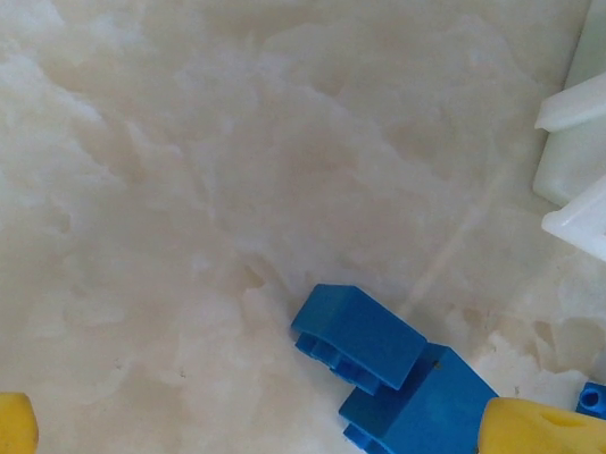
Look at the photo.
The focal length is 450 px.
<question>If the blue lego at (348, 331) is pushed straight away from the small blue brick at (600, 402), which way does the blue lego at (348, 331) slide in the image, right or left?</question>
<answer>left</answer>
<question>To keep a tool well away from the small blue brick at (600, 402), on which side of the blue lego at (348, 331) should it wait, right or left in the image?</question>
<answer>left</answer>
